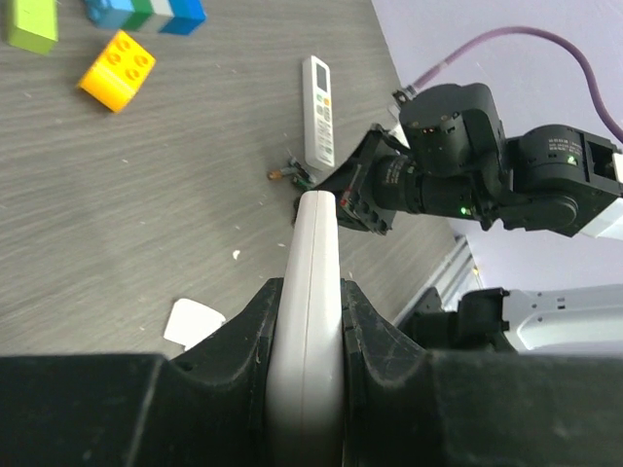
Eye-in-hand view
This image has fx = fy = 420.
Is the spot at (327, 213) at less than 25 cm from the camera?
Yes.
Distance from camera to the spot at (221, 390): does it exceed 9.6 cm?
No.
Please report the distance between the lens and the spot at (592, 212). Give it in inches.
Close to 12.8 in.
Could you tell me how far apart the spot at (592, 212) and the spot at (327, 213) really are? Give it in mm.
Best guess: 263 mm.
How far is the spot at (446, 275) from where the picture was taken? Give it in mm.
About 760 mm from the camera.
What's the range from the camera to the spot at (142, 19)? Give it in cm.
Its depth is about 36.5 cm.
